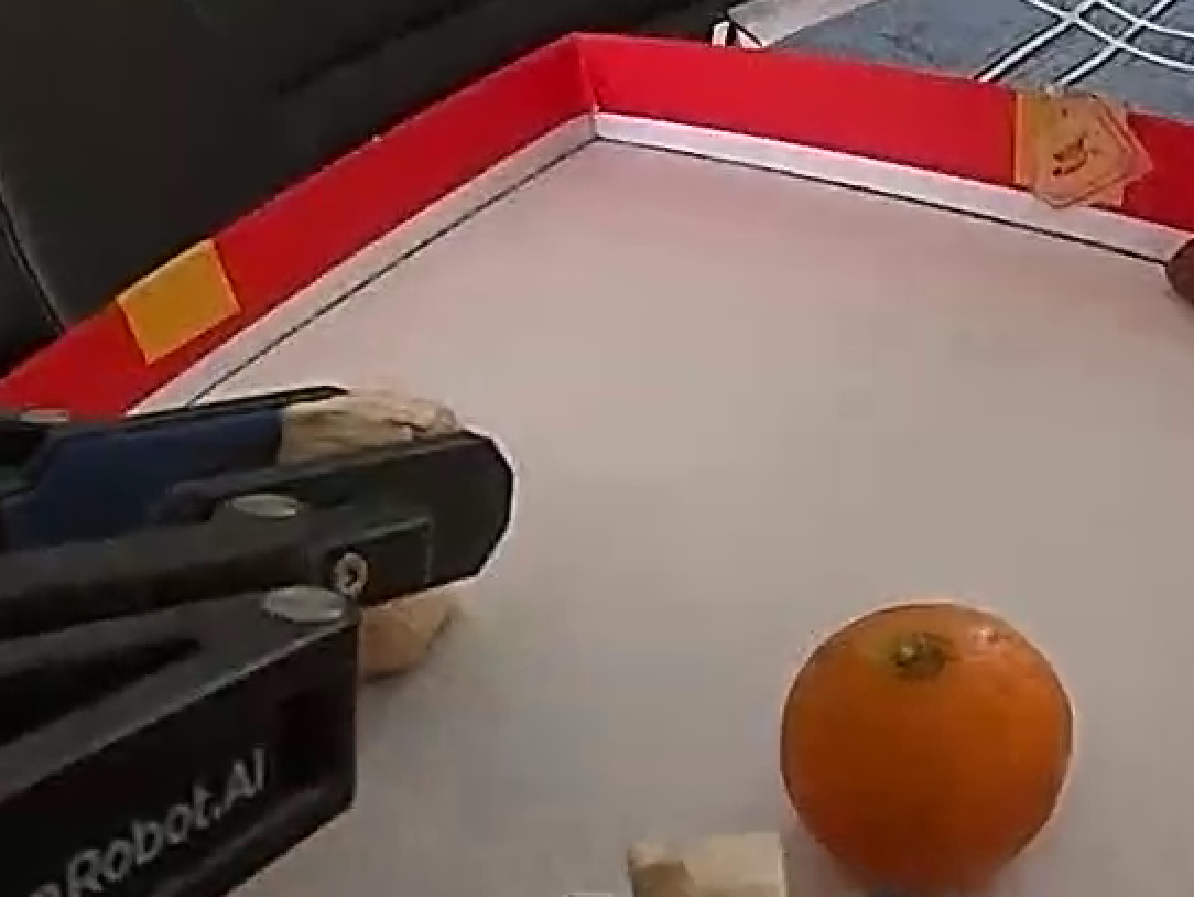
> How wide is the orange located at (921, 726), for grasping purposes?
about 1.2in
> Which is nearer to the camera, would you say: the tray located at (763, 318) or the orange located at (921, 726)?
the orange
